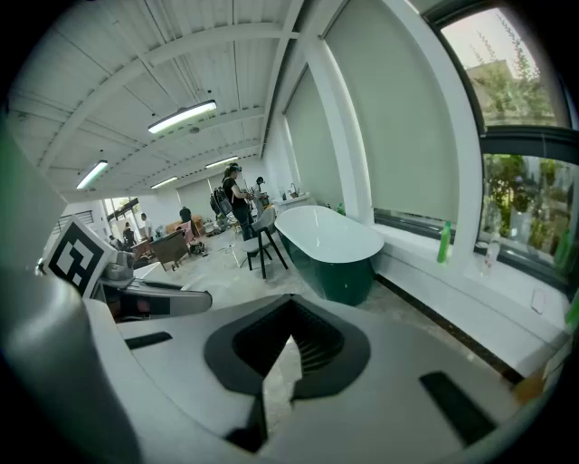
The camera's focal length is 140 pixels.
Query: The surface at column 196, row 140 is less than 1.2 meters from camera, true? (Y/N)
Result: N
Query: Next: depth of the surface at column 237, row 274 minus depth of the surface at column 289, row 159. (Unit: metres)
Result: about -0.8 meters
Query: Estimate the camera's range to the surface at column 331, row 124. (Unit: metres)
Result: about 1.1 meters
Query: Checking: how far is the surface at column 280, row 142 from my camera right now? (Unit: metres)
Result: about 2.7 meters
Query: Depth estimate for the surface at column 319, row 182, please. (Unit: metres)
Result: about 1.9 meters
